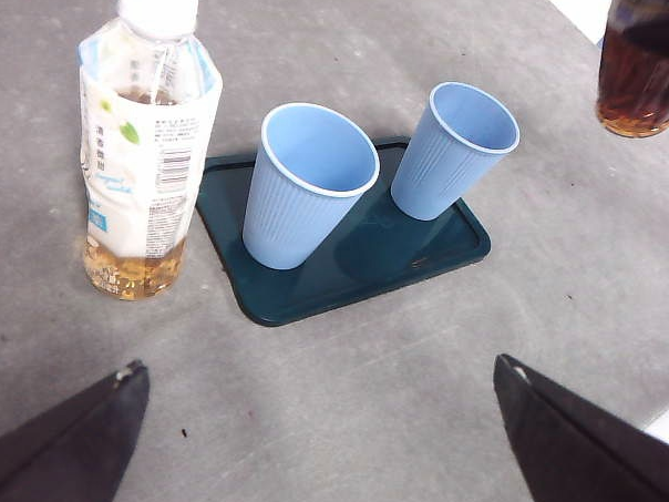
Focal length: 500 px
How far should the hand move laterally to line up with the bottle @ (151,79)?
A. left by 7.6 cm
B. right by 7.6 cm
A. left by 7.6 cm
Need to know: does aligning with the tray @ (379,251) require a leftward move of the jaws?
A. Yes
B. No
B. No
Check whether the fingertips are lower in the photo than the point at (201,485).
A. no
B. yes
A. no
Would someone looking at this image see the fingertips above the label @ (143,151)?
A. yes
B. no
B. no
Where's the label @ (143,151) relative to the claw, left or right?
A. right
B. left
B. left
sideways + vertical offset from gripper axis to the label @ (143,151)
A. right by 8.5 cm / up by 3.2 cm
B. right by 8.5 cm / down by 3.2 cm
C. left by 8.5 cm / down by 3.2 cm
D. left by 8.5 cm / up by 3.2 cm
D. left by 8.5 cm / up by 3.2 cm
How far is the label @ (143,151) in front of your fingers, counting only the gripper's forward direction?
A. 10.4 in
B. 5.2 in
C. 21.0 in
B. 5.2 in
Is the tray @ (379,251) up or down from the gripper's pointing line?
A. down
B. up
A. down
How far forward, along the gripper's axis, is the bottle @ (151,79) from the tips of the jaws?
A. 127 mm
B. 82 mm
A. 127 mm
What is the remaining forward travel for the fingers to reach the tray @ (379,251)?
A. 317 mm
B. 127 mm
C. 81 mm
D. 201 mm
A. 317 mm
